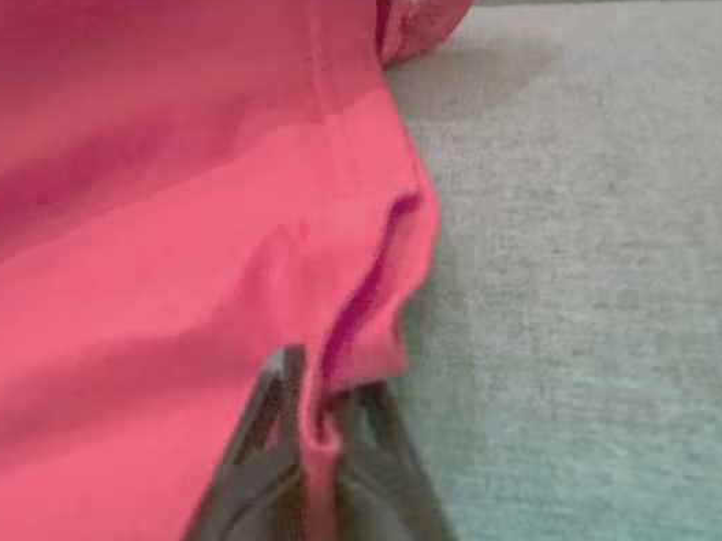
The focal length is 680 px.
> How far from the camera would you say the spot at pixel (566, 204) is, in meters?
0.15 meters
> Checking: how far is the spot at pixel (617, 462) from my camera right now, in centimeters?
11 centimeters
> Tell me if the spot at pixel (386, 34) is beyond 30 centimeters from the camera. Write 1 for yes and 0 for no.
0
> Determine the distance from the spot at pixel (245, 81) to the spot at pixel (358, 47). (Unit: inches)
1 inch
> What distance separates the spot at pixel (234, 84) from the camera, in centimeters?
16 centimeters
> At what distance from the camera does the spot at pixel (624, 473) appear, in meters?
0.11 meters
